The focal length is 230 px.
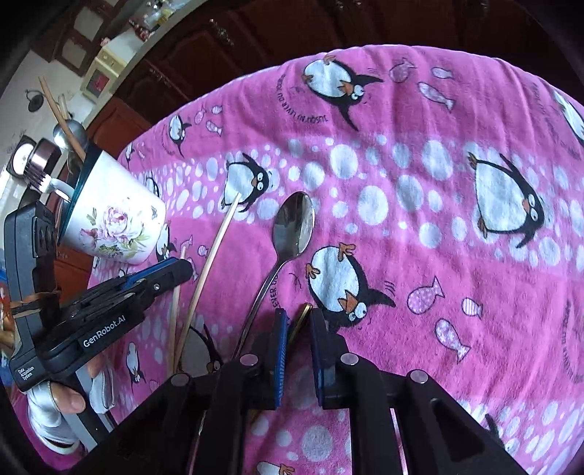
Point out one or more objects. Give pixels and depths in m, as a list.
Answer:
- metal spoon [292, 227]: 0.144 m
- floral cup [113, 219]: 0.170 m
- pink penguin towel [420, 227]: 0.109 m

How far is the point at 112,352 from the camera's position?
8.20 inches

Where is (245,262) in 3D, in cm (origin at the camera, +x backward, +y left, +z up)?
(-15.4, 3.3, -0.2)

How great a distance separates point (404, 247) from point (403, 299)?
0.092ft

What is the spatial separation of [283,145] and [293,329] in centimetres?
13.1

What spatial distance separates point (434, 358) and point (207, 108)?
27.0cm

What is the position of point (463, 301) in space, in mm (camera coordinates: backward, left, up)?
(-88, -85, -21)

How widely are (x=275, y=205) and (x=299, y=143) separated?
0.165 feet

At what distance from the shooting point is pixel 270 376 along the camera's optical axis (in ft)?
0.24

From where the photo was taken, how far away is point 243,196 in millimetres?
174

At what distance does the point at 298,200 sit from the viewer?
0.14 metres

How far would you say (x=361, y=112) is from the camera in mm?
119

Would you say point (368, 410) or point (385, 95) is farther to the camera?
point (385, 95)

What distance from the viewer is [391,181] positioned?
0.12 metres

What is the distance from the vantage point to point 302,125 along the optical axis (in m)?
0.14

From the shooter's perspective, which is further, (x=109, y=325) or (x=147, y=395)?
(x=147, y=395)

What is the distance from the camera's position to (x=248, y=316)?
0.14 m

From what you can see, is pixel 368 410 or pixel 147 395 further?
pixel 147 395
